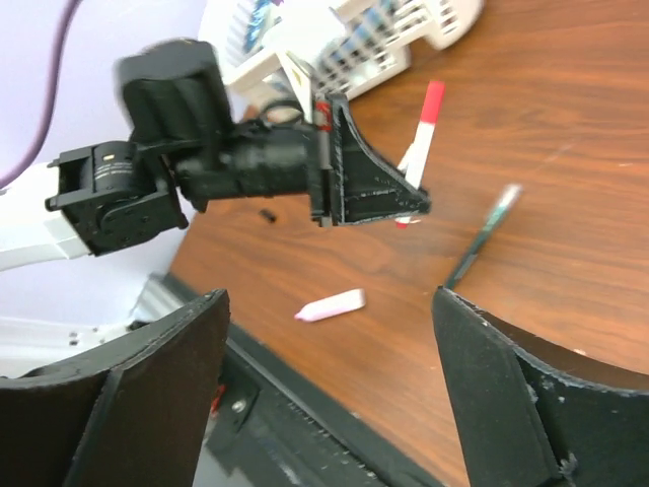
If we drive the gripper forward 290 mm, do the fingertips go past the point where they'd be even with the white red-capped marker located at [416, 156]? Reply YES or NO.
YES.
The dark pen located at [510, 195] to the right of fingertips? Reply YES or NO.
YES.
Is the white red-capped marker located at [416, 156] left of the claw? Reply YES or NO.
NO.
